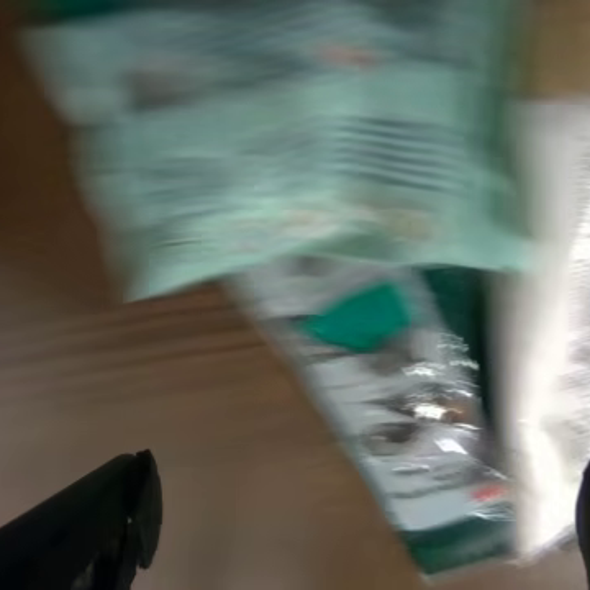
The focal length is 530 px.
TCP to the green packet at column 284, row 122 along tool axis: 0.08 metres
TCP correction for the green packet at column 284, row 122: 0.02 metres to the left and 0.05 metres up
